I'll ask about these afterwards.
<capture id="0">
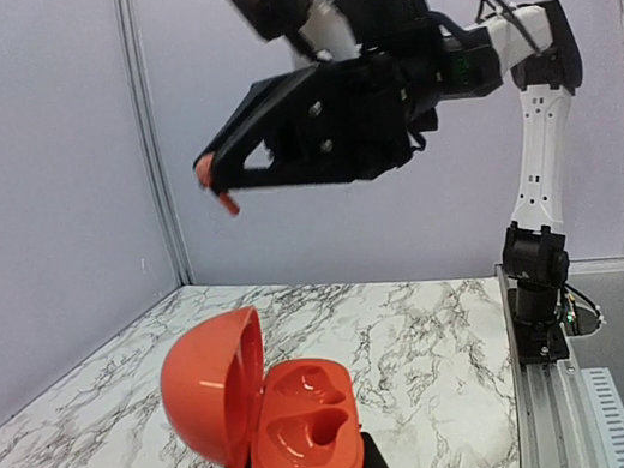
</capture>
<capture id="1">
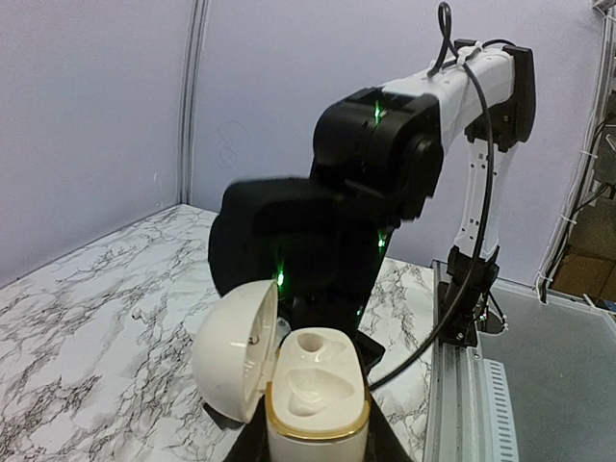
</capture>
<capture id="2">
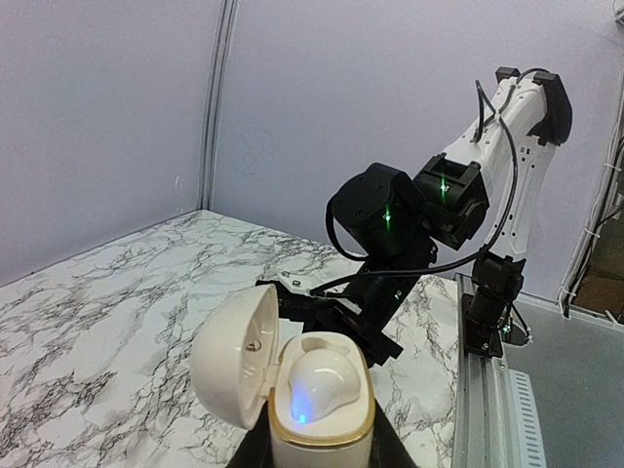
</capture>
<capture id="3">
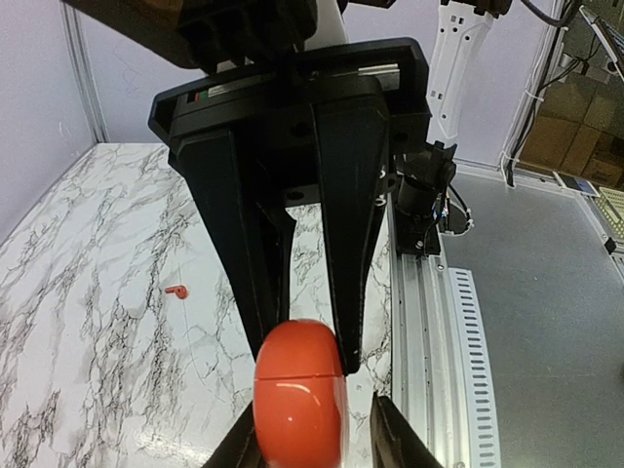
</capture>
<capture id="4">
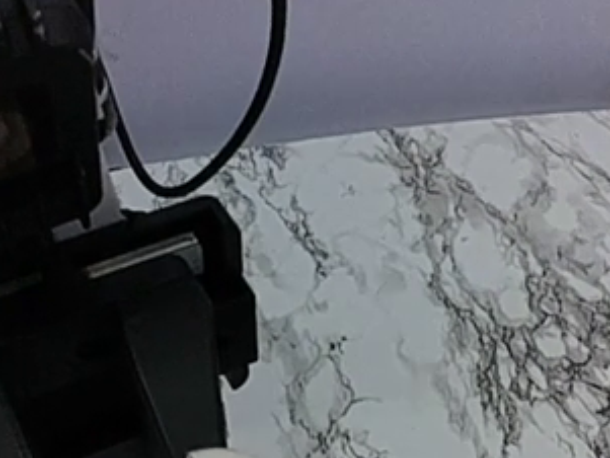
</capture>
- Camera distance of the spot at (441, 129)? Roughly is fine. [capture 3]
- Roughly 40 cm from the viewpoint.
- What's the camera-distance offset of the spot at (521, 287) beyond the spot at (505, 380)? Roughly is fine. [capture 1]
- Roughly 28 cm farther from the camera.
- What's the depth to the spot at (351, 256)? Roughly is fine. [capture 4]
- Somewhere near 53 cm.
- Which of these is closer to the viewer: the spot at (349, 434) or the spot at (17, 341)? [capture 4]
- The spot at (17, 341) is closest.
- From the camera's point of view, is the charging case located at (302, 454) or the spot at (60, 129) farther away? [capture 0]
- The spot at (60, 129) is further.
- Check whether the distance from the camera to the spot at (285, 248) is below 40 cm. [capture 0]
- no
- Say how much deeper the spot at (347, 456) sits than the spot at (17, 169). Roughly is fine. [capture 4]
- Roughly 29 cm.
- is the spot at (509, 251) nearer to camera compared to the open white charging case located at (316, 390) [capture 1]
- no
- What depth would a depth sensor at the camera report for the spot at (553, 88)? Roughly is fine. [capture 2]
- Approximately 31 cm.
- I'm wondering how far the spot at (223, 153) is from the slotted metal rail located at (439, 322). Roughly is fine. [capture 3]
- I'd say 37 cm.
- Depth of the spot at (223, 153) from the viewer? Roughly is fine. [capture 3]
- That's 9 cm.
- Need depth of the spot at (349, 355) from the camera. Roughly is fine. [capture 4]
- I'd estimate 46 cm.
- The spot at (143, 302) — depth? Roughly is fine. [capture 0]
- The camera is 86 cm from the spot at (143, 302).
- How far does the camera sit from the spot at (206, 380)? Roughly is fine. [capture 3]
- Roughly 32 cm.
